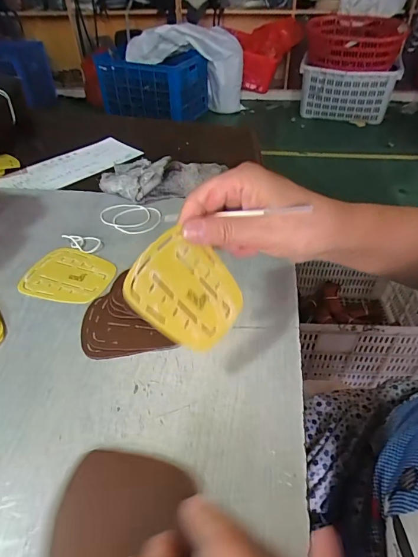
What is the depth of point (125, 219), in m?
0.455
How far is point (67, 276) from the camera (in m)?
0.384
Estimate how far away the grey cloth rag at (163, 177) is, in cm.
50.8
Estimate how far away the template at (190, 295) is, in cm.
27.5
